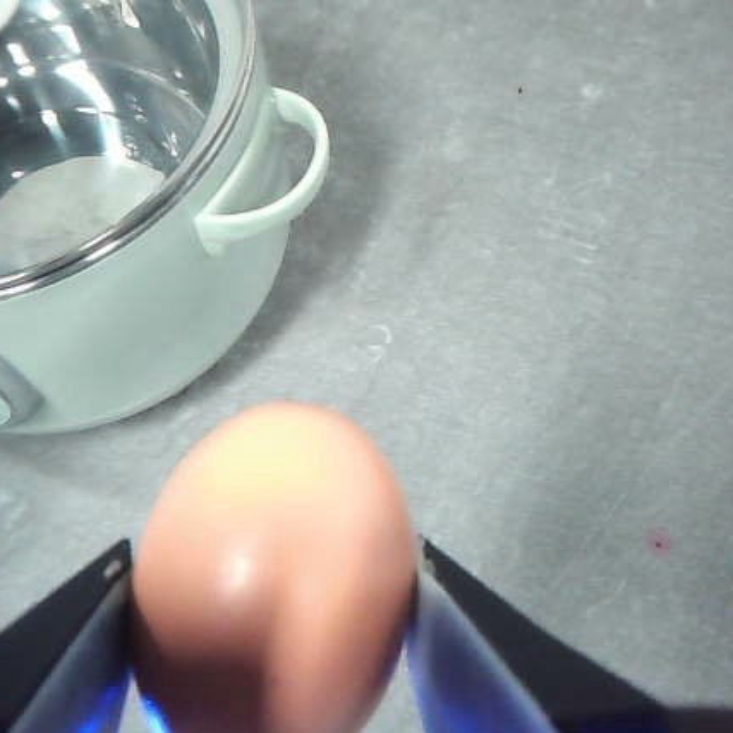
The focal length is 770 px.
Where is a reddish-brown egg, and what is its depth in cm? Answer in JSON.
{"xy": [275, 586], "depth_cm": 9.8}
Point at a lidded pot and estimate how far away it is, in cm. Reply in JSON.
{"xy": [19, 206], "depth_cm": 43.1}
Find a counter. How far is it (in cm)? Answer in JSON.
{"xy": [601, 344], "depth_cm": 39.0}
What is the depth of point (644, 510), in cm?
35.3
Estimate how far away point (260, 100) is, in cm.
31.4
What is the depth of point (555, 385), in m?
0.383
